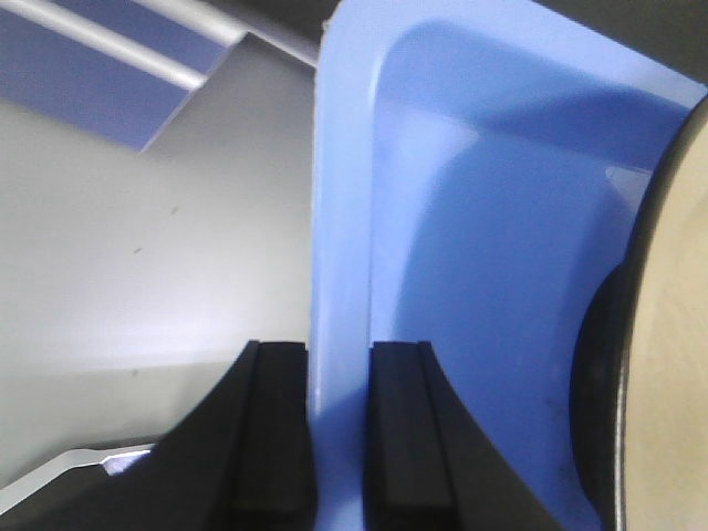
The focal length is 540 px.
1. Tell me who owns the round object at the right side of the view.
I can't tell who owns it from a photo.
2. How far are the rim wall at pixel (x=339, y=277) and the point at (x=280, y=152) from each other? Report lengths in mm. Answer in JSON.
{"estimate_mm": 1057}
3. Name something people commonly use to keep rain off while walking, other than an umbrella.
A raincoat
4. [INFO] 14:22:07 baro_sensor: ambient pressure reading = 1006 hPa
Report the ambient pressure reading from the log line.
The ambient pressure reading is 1006 hPa.
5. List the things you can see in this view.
I can see a blue container with a raised rim, black gripper fingers, a round beige object with a dark edge, and a grey surface.
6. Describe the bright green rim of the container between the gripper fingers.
The rim between the gripper fingers is blue, not bright green.
